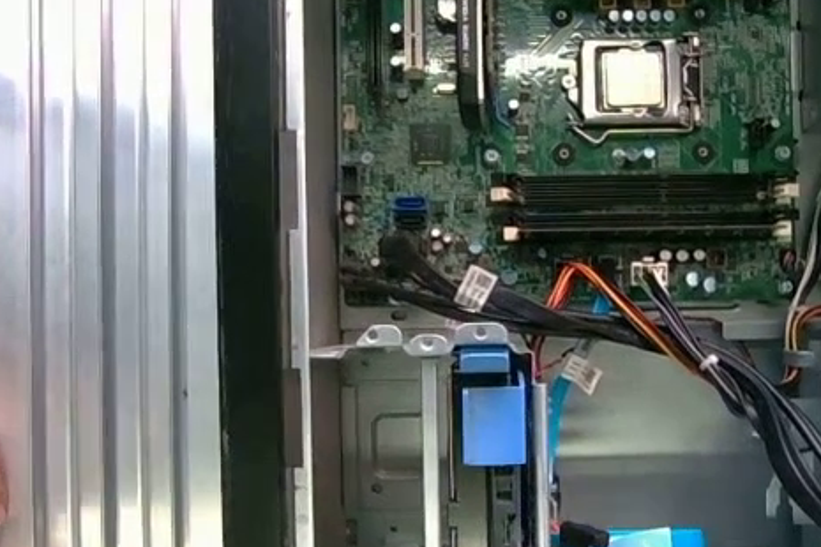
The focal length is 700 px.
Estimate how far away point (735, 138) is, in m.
0.378
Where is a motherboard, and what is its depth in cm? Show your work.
Location: (567, 89)
Opposite edges: (339, 101), (793, 101)
Apparent size = 793 - 339 = 454 px
Physical size ≈ 24.6 cm
Distance from the camera = focal length * physical size / apparent size = 700 * 24.6 / 454 = 37.9 cm
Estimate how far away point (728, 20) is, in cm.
37.7
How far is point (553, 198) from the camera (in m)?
0.368
